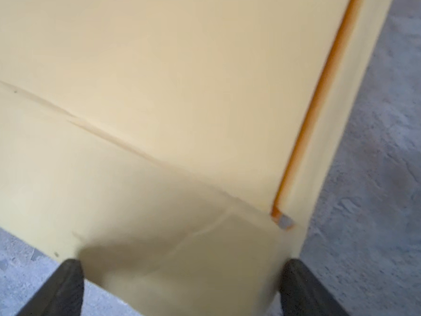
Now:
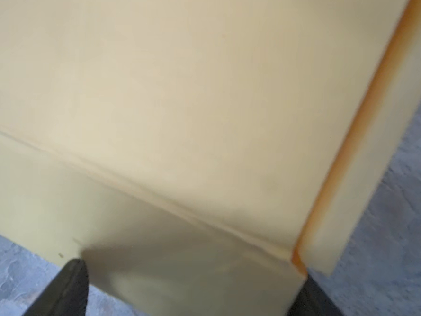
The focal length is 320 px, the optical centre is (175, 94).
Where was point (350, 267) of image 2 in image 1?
[357, 233]
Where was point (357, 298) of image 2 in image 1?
[363, 262]
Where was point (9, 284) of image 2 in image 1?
hidden
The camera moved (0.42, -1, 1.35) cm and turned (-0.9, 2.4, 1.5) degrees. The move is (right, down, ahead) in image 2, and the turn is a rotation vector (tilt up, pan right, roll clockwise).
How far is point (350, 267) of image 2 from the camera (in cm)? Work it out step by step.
In image 1: (357, 233)
Lens distortion: small, but non-square pixels can throw off triangulation
Estimated depth ≈ 10.6 cm
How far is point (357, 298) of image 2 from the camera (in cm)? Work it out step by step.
In image 1: (363, 262)
Lens distortion: small, but non-square pixels can throw off triangulation
Estimated depth ≈ 10.6 cm
